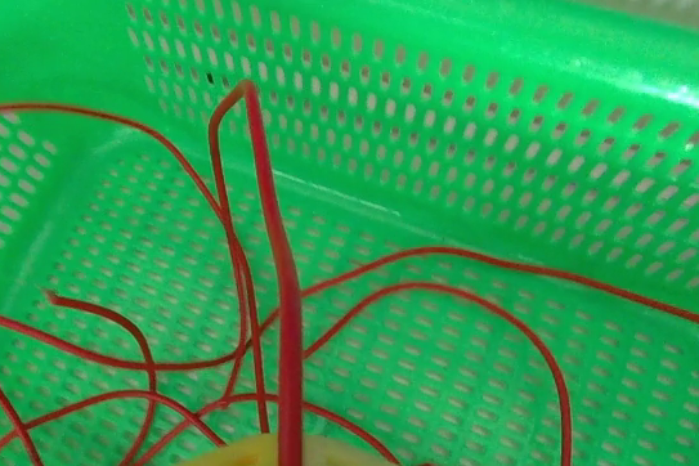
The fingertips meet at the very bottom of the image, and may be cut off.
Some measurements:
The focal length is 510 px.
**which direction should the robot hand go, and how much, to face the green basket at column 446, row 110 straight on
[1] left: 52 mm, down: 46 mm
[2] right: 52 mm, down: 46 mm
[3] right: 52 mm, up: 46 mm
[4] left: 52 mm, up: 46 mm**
3

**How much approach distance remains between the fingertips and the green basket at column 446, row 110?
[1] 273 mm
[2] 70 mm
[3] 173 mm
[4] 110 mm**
4

